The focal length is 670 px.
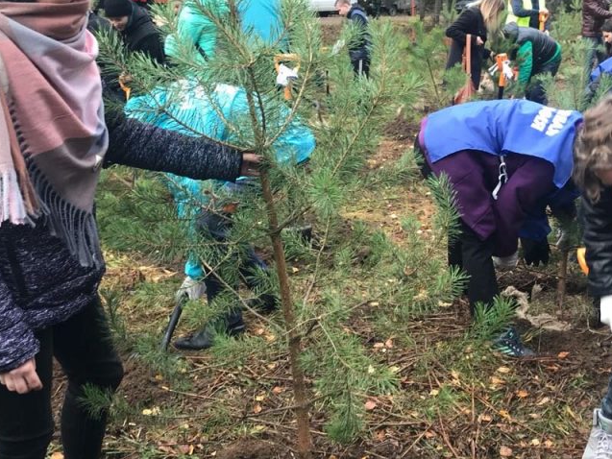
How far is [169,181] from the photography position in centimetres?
190

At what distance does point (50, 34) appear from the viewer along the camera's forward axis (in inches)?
55.2

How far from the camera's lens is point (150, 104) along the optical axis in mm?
1716

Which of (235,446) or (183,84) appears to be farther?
(235,446)

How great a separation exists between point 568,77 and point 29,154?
10.1ft

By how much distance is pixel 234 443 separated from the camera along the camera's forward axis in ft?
8.45

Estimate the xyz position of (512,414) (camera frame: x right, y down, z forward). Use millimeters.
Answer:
(868, 777, 2781)

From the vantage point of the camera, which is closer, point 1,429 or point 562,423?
point 1,429

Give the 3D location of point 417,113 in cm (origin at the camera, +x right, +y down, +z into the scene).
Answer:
(137, -142, 816)

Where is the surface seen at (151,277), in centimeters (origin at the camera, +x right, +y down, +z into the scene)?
(-101, 31, 444)

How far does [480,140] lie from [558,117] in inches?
13.2

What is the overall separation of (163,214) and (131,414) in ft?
1.87

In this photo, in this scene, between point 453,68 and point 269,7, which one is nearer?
point 269,7

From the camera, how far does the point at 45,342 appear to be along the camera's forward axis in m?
1.59

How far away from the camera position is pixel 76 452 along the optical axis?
197 centimetres

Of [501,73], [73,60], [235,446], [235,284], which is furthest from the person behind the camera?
[501,73]

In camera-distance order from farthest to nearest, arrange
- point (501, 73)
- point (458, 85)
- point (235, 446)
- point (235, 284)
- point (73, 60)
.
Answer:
1. point (458, 85)
2. point (501, 73)
3. point (235, 446)
4. point (235, 284)
5. point (73, 60)

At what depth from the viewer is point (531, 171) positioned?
274cm

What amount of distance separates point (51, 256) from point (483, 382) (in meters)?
2.11

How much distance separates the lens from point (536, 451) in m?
2.53

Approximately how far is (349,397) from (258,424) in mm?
1028

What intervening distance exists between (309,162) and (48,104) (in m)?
0.69

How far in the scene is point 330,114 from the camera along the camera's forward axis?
179 cm
